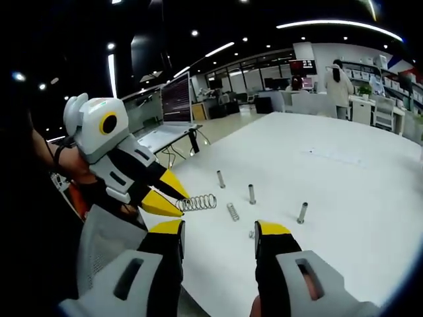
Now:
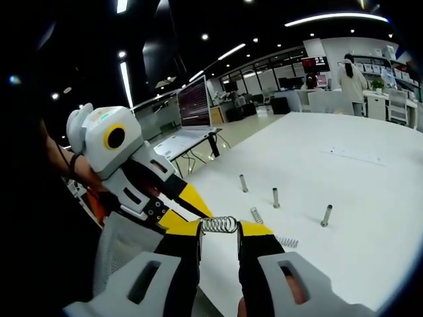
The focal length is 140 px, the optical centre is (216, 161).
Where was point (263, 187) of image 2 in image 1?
[240, 183]
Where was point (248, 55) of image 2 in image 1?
[236, 54]
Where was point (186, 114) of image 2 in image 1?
[169, 109]
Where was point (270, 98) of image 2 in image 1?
[254, 97]
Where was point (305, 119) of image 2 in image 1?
[287, 120]
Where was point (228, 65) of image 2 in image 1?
[215, 63]
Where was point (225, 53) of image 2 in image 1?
[212, 51]
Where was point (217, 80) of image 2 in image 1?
[203, 77]
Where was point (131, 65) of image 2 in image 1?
[118, 58]
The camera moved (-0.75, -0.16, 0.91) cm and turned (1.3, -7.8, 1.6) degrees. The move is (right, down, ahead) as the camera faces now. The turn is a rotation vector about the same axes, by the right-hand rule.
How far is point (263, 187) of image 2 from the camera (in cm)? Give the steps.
Match in image 1: (240, 183)
Lens distortion: small
Corrected for the turn = (240, 183) rotated by (-1.3, 7.8, -1.6) degrees = (261, 186)
Parallax in x = 261 - 263 = -2 px, too small to triangulate
Depth by eye ≈ 39.6 cm
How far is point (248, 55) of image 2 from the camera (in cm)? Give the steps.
Match in image 1: (236, 54)
Lens distortion: too large to triangulate
Depth by eye ≈ 460.7 cm
